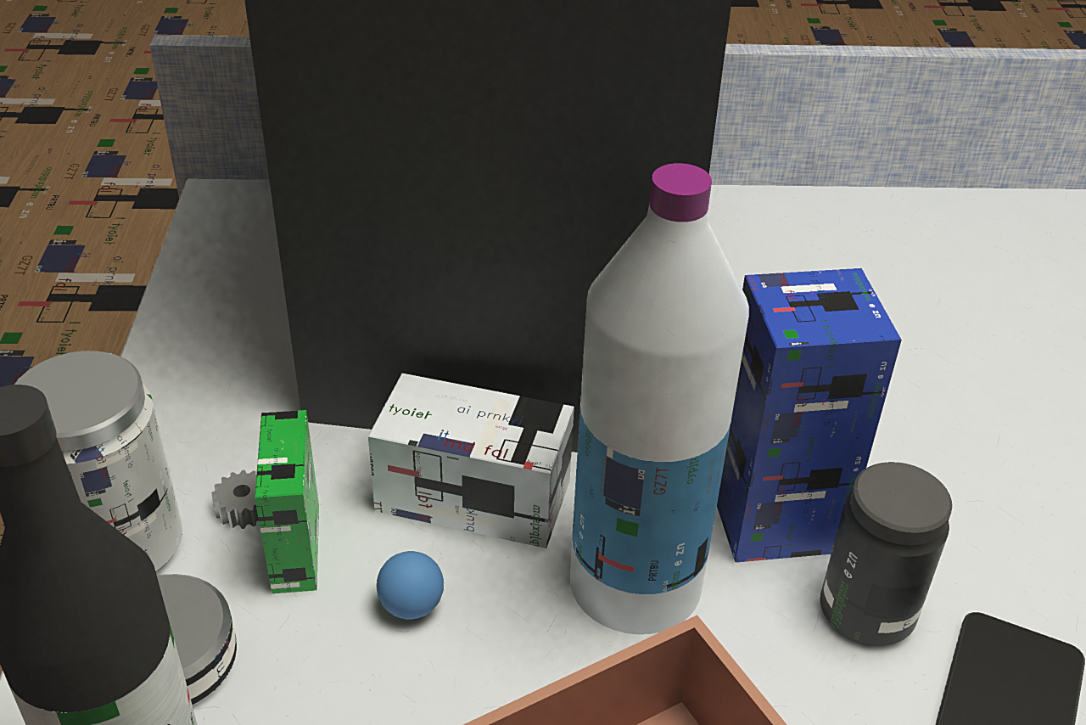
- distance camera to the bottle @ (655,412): 0.663 m.
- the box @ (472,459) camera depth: 0.803 m.
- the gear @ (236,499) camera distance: 0.845 m.
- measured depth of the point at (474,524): 0.842 m.
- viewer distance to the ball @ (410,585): 0.765 m.
